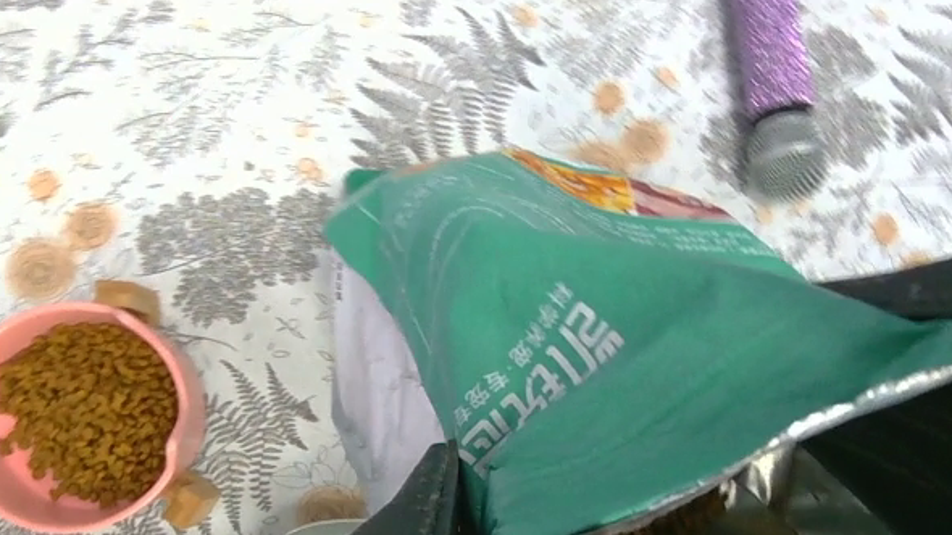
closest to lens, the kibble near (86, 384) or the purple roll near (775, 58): kibble
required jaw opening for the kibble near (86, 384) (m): 0.096
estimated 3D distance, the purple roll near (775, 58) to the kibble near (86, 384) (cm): 47.3
